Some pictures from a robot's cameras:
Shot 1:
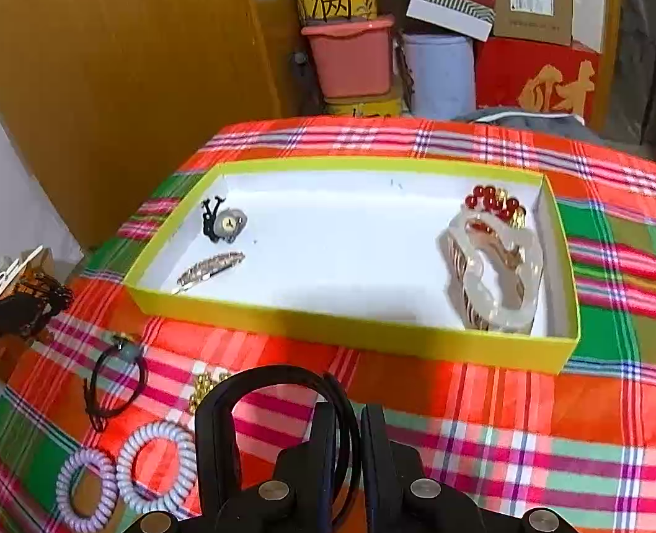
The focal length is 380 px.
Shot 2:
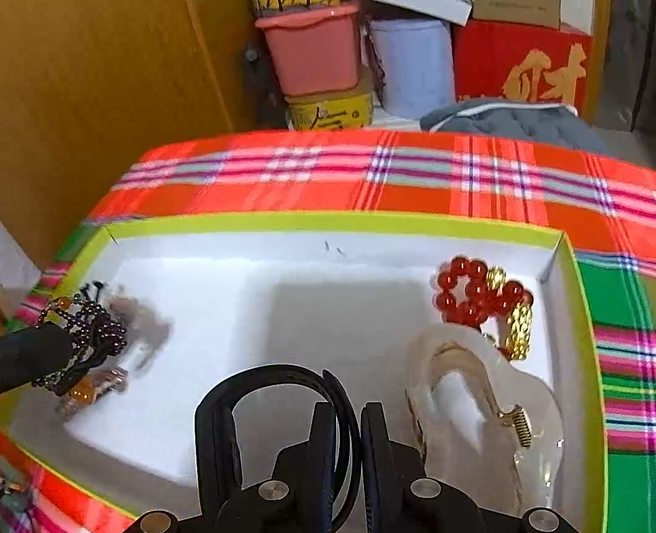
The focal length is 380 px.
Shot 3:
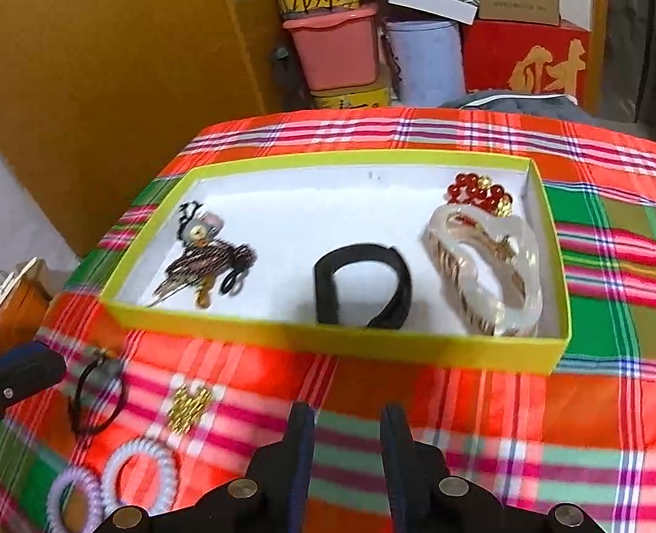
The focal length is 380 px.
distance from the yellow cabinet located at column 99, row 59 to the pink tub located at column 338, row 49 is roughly 544 millimetres
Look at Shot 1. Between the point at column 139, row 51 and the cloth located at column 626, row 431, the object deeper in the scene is the point at column 139, row 51.
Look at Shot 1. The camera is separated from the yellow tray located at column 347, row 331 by 195 millimetres.
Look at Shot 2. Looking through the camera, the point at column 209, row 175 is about 304 millimetres away.
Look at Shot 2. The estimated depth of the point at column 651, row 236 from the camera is 184 millimetres.
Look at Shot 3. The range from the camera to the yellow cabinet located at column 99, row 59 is 613 millimetres.
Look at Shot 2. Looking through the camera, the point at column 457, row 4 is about 655 millimetres away.
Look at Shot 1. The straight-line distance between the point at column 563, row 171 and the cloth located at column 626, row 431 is 246 millimetres.
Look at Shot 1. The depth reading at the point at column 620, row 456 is 131 millimetres.
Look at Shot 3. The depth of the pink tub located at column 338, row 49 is 820 millimetres.
